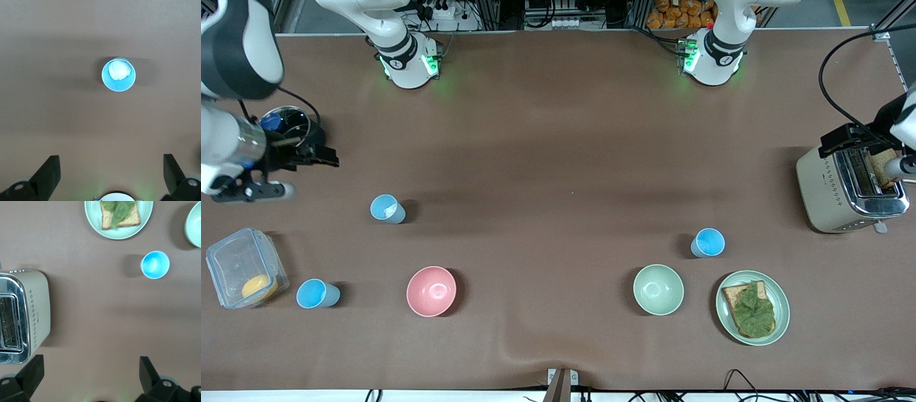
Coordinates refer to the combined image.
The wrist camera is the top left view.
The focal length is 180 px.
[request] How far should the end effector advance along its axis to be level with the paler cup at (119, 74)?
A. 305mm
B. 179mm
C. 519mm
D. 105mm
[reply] A. 305mm
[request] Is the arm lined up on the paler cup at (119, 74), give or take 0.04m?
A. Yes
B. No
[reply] B. No
